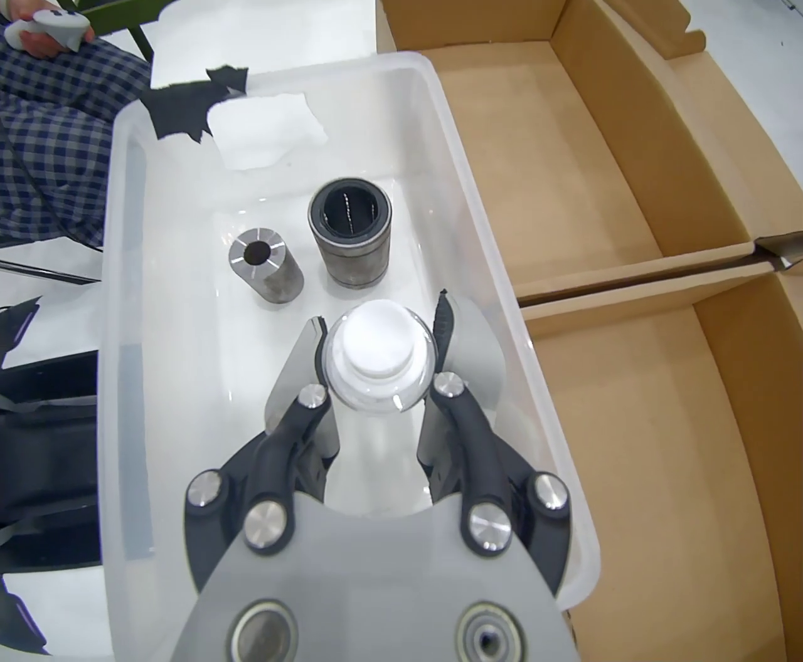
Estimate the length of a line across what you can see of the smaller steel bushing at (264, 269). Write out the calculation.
Physical size ≈ 3.4 cm
Edges: (249, 284), (286, 248)
Size in pixels = √((286 - 249)² + (284 - 248)²) = 52 px
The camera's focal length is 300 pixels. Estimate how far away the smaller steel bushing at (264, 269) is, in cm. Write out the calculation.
Distance from the camera = focal length · physical size / size in pixels = 300 · 3.4 / 52 = 19.6 cm
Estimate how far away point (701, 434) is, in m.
0.214
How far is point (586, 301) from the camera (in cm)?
17.2
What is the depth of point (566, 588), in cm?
11.0
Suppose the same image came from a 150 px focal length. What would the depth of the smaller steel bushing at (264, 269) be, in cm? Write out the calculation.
Distance from the camera = focal length · physical size / size in pixels = 150 · 3.4 / 52 = 9.8 cm
